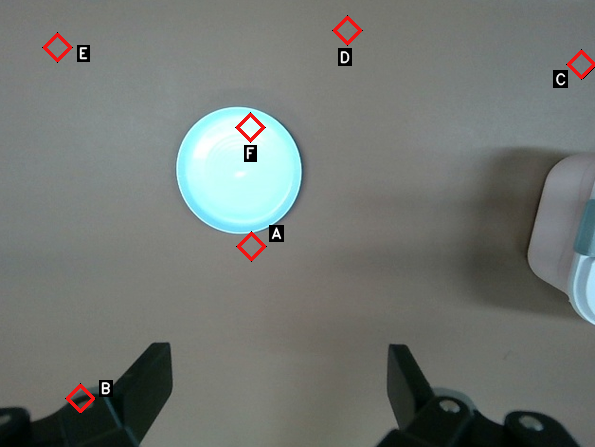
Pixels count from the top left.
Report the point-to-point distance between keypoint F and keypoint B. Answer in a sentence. Taking depth into account, keypoint F and keypoint B are 47.8 centimeters apart.
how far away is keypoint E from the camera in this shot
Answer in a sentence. In this image, the depth of keypoint E is roughly 54.2 centimeters.
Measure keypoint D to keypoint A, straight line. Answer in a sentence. Keypoint D and keypoint A are 35.2 centimeters apart.
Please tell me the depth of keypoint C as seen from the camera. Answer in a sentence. From the viewpoint of this photo, keypoint C is 52.7 centimeters away.
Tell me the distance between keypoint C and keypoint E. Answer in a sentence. The real-world distance between keypoint C and keypoint E is approximately 76.7 centimeters.
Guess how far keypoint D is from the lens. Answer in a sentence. Relative to the camera, keypoint D sits at a depth of 52.9 centimeters.
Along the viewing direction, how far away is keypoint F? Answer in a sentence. The depth of keypoint F is 54.5 centimeters.
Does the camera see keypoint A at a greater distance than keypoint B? yes
